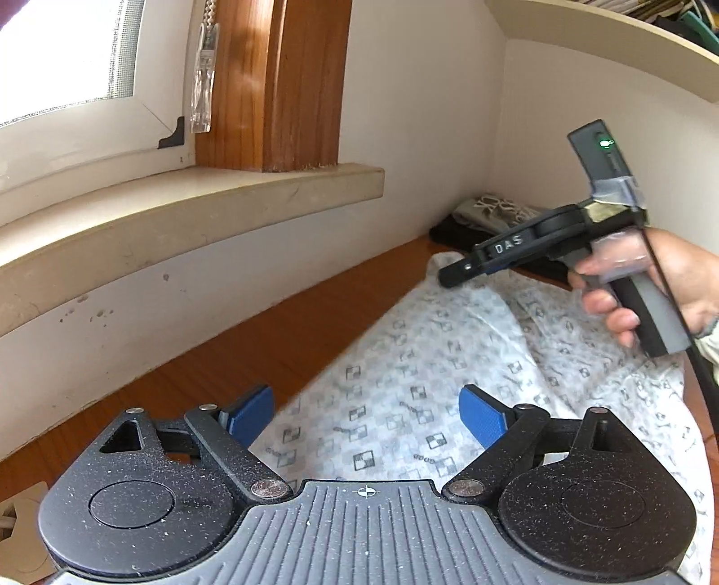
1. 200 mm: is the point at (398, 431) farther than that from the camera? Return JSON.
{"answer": false}
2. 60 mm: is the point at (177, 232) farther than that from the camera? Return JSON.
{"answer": true}
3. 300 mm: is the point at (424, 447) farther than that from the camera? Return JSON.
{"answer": false}
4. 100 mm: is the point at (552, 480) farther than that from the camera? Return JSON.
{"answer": false}
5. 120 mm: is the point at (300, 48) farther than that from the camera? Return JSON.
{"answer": true}
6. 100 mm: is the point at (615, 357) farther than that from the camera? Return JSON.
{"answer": true}
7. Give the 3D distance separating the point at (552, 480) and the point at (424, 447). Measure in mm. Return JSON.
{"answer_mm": 94}
